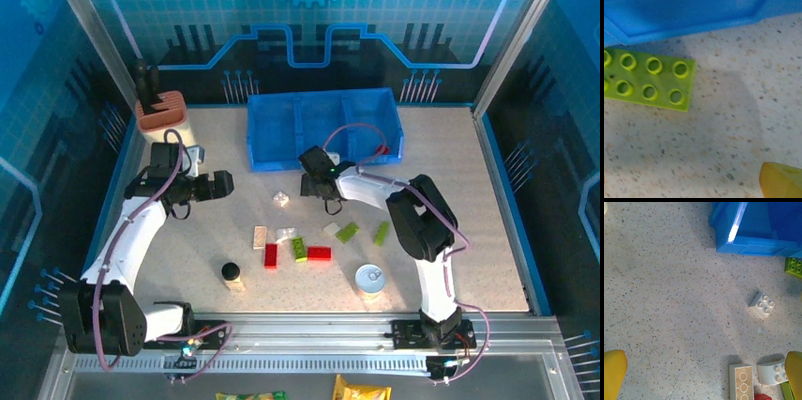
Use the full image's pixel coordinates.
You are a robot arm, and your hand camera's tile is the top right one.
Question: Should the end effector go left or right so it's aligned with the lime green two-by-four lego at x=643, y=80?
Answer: left

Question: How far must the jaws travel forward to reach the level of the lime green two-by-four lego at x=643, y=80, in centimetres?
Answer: 3.8 cm

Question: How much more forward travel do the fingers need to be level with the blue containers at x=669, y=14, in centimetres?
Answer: 2.2 cm

